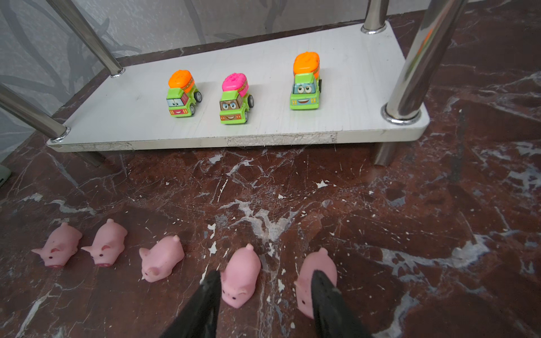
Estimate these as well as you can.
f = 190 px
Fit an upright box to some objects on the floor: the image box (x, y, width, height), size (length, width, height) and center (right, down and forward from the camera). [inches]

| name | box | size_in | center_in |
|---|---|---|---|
| pink pig toy | [139, 235, 46, 47] | [1.6, 1.2, 1.0] | [-4.3, 3.6, 7.9] |

